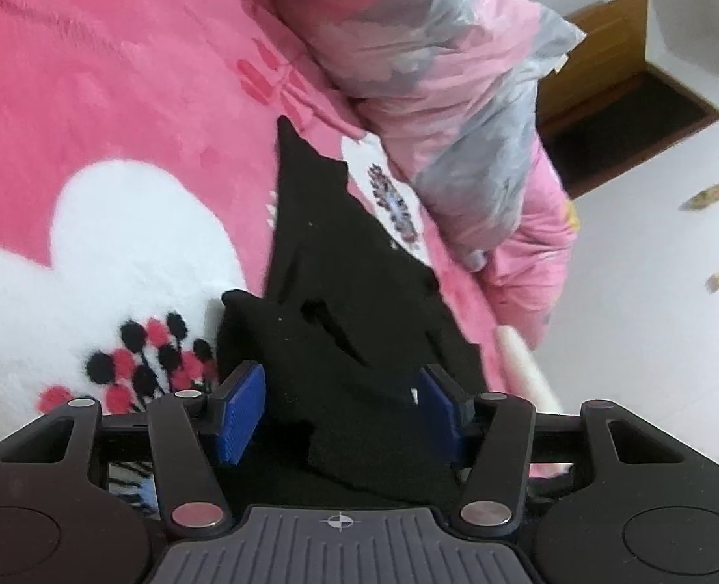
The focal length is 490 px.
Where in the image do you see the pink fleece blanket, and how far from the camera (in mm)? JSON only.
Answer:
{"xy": [14, 91], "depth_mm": 127}

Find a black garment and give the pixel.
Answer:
(333,274)

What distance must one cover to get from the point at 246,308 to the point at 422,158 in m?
0.605

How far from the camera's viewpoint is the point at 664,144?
214.3 centimetres

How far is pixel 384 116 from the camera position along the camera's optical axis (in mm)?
661

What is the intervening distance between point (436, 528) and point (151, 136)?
7.88 inches

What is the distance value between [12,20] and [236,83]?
8.33 inches

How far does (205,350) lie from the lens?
0.589 feet

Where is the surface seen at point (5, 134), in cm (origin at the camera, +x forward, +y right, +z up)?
(12.0, -11.3, 4.9)

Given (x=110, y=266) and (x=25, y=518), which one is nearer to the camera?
(x=25, y=518)

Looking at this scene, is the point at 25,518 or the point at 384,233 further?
the point at 384,233

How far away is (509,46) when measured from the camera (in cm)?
62.6

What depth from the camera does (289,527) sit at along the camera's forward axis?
0.206 feet

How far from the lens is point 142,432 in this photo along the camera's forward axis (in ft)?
0.299

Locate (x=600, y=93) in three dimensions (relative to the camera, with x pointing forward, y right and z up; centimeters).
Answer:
(271.2, 158.8, 126.2)

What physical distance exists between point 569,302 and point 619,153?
3.557ft

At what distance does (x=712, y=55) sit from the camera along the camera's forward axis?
2.203 m

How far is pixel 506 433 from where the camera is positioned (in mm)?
90

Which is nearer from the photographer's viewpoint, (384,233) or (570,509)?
(570,509)
